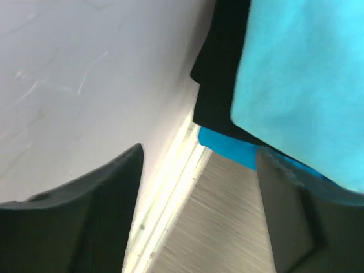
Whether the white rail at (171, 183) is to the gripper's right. no
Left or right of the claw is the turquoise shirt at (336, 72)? right
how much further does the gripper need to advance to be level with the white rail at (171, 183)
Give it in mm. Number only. 86
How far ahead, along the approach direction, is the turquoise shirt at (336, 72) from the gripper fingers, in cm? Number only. 4.1
